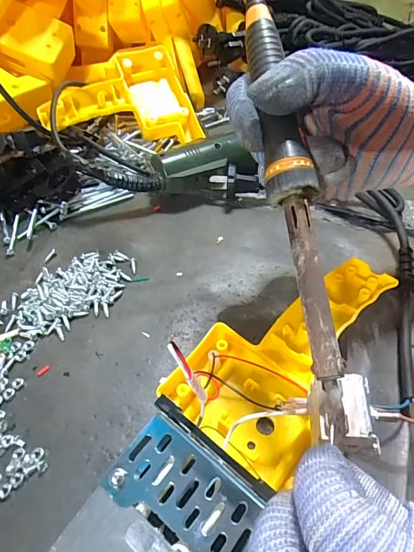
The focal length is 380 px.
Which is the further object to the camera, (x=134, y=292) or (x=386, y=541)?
(x=134, y=292)

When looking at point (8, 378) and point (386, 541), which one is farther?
point (8, 378)

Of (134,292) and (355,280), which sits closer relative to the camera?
(355,280)

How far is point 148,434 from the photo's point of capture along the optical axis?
0.20 meters

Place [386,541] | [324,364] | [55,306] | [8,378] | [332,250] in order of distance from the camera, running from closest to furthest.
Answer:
[386,541], [324,364], [8,378], [55,306], [332,250]

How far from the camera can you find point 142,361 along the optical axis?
257mm

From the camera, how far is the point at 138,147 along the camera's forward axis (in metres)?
0.40

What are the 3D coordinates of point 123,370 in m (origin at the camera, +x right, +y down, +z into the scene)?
(-0.056, 0.063, 0.254)

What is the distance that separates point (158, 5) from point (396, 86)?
38.4cm

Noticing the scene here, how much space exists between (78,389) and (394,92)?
0.815 feet

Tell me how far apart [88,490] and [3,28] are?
1.519 feet

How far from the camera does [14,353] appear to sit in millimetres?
260

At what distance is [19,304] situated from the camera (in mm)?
287

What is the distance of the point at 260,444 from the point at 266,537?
0.326ft

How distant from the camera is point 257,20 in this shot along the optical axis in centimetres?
20.8

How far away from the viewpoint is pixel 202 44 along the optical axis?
1.491 feet

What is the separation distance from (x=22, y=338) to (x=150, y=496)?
14.5 cm

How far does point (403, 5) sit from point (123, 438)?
0.69 m

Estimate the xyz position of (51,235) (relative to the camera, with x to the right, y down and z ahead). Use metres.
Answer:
(-0.139, -0.036, 0.340)

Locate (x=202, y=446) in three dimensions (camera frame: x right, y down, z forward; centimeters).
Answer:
(-0.2, 8.3, 18.5)

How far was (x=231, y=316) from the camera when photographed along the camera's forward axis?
0.919ft

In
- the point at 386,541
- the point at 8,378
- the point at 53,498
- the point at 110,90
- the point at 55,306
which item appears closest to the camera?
the point at 386,541

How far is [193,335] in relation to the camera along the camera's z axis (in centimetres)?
27.1
